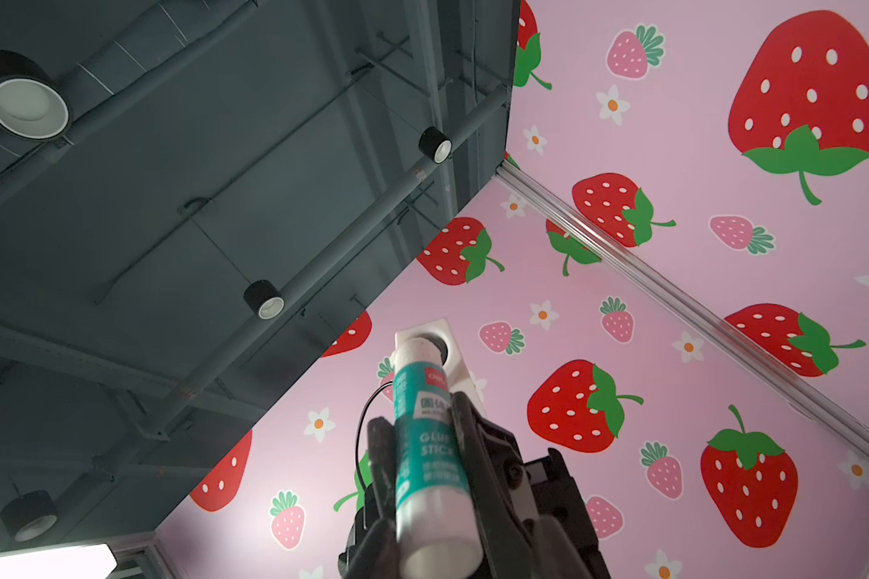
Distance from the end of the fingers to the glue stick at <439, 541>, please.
approx 0.7 centimeters

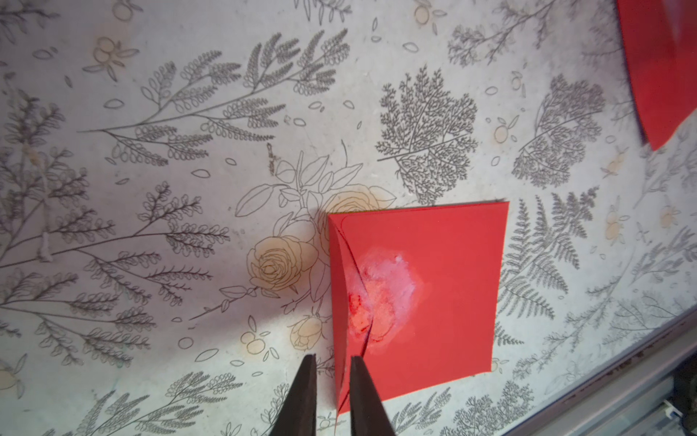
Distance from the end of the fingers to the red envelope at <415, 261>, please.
approx 6.5 centimeters

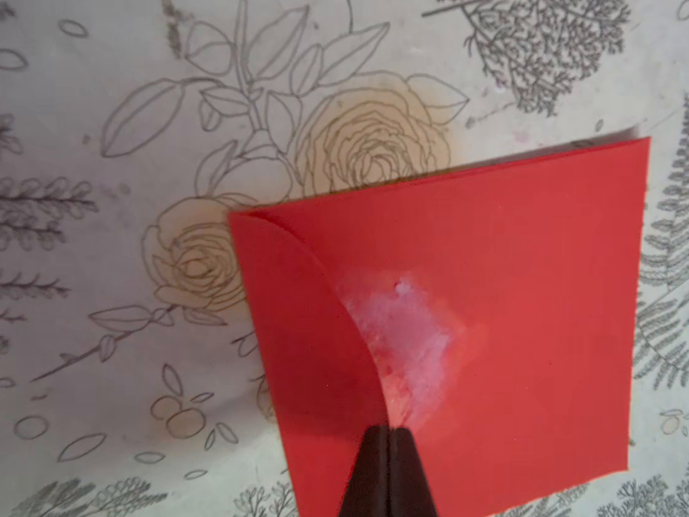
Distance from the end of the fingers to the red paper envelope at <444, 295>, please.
approx 3.3 centimeters

